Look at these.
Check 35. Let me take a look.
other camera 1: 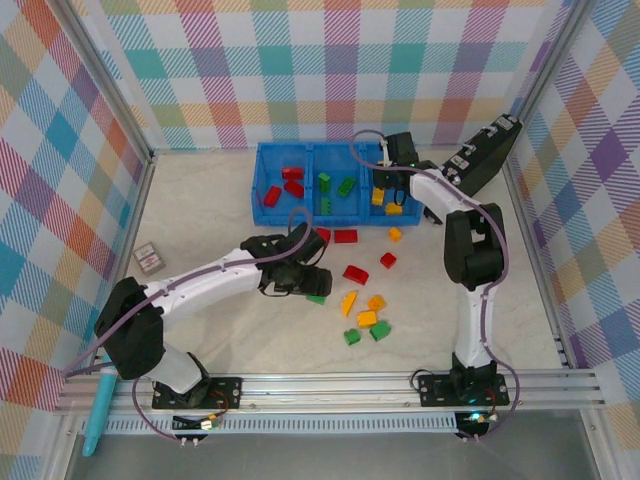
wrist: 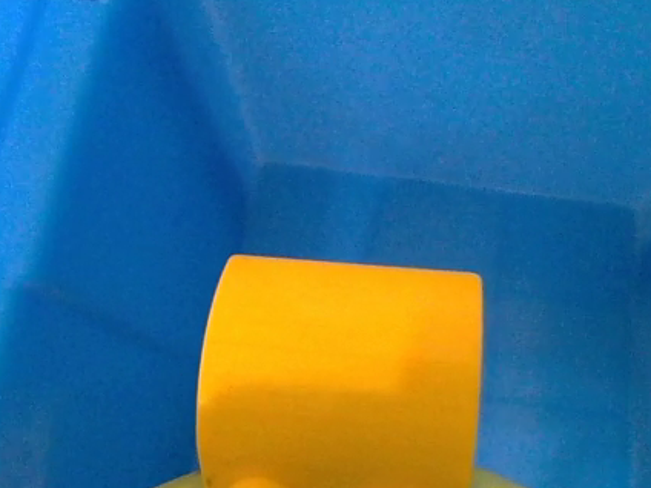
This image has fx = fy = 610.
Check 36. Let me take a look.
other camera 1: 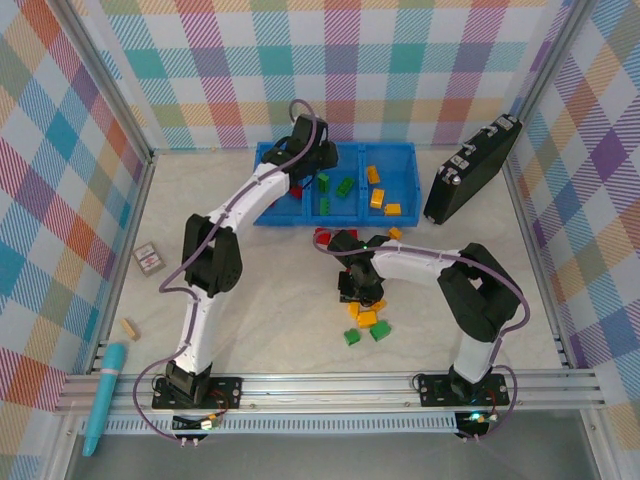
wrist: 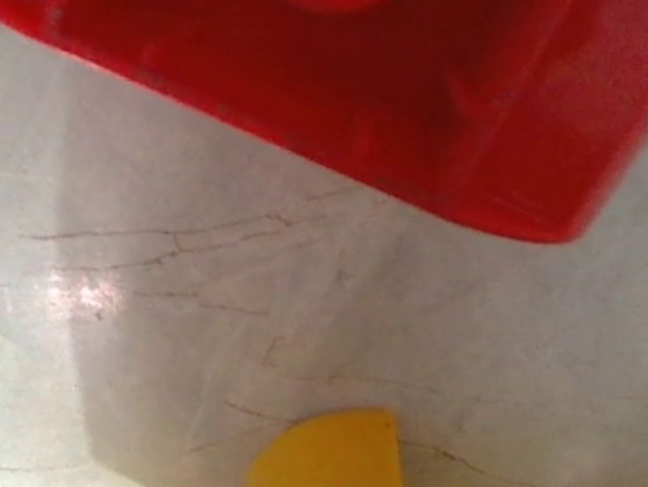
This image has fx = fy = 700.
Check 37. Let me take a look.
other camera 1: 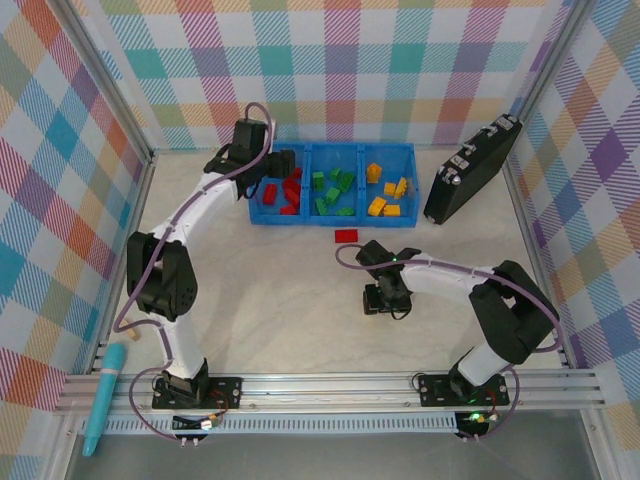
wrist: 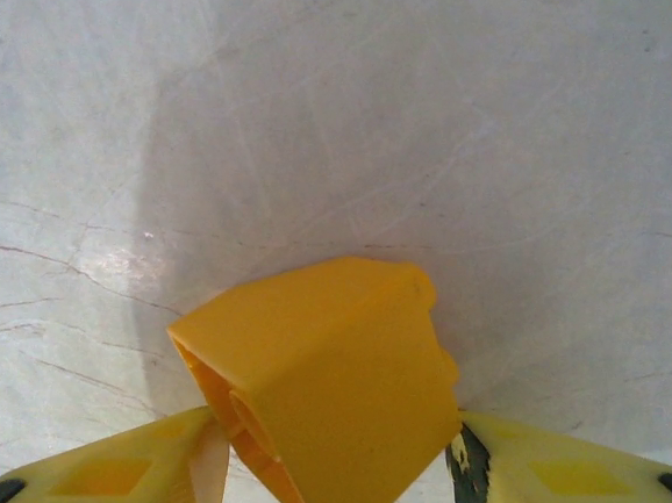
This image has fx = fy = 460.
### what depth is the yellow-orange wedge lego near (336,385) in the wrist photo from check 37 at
~0.060 m.

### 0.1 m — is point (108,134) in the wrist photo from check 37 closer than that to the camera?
Yes.

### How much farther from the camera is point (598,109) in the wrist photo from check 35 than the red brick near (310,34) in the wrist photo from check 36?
0.100 m.

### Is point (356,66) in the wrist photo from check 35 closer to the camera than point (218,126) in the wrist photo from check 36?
No.

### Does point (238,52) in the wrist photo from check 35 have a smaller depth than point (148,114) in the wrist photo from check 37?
No.

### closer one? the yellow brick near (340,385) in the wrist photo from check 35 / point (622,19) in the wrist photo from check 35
The yellow brick near (340,385) in the wrist photo from check 35.

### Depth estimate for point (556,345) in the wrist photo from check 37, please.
~0.082 m.

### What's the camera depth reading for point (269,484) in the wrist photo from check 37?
~0.077 m.

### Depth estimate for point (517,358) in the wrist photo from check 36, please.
~0.083 m.

